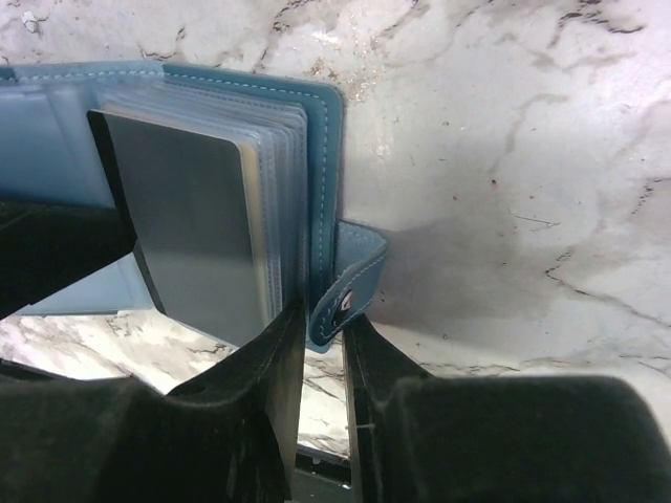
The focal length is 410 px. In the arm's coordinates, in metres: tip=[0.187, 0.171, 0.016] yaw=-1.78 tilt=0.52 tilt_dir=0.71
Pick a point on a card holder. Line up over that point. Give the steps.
Card holder: at (333, 259)
Spot straight below the gripper: (323, 307)
Error right in the image ≈ 0.004 m
Error up in the image ≈ 0.020 m
Image right, in the arm's axes = (cos(yaw), sin(yaw)) = (cos(-1.78), sin(-1.78)) = (-0.208, -0.978)
Image up, in the arm's axes = (-sin(yaw), cos(yaw)) = (0.978, -0.208)
Move = error right × image right + error up × image up = 0.004 × (-0.208, -0.978) + 0.020 × (0.978, -0.208) = (0.019, -0.008) m
Goal = tip + move = (0.187, 0.171) + (0.019, -0.008) = (0.206, 0.163) m
Distance to move = √(0.019² + (-0.008)²) = 0.021 m
Already lined up (within 0.02 m)? 0.021 ≥ 0.02, so no
